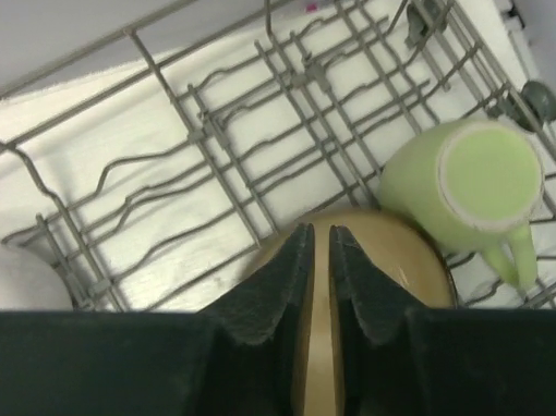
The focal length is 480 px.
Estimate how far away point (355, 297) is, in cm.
8.7
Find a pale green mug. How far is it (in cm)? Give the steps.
Location: (460, 184)
Edges: (446, 249), (513, 128)
Size in the image = √((513 − 446)² + (249 − 128)²) = 138 px
True size ≈ 7.2 cm
Distance = focal length × true size ÷ size in the image = 480 × 7.2 ÷ 138 = 25.0 cm
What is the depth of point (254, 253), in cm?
32.7
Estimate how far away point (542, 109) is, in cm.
27.8
